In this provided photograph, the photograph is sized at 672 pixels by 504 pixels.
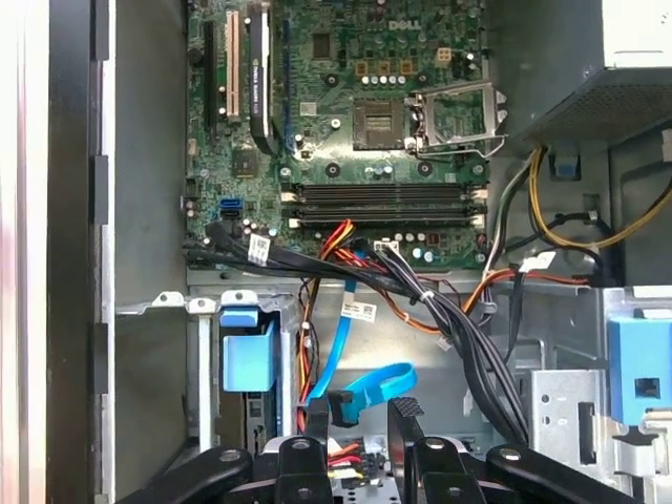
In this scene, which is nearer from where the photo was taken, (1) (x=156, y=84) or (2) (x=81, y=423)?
(2) (x=81, y=423)

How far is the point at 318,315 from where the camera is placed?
0.349 m

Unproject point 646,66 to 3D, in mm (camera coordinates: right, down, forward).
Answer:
(151, -92, 199)

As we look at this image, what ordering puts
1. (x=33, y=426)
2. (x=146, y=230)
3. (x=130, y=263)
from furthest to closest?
(x=33, y=426), (x=146, y=230), (x=130, y=263)

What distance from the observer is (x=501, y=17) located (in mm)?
323

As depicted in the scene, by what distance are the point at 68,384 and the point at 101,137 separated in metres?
0.112

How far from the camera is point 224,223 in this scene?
13.10 inches

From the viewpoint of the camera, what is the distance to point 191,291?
35.1 centimetres

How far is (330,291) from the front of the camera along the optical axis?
350 mm

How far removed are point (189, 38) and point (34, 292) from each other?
10.09 inches

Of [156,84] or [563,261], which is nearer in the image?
[156,84]

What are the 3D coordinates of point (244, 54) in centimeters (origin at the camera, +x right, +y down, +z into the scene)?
(-7.4, -16.7, 34.1)

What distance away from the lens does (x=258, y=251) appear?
265 mm

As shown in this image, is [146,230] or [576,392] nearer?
[576,392]

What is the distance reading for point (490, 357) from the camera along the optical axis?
250 mm

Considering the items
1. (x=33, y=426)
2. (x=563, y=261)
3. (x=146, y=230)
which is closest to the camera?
(x=146, y=230)

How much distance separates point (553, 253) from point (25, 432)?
17.33 inches

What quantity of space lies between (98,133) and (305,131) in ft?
0.592

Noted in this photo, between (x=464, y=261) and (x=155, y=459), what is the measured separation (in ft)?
0.874

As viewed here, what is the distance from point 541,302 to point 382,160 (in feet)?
0.538

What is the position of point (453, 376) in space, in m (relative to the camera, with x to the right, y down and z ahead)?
(0.101, 0.101, 0.350)

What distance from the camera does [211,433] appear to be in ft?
0.652

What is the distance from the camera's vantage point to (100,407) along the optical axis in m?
0.185
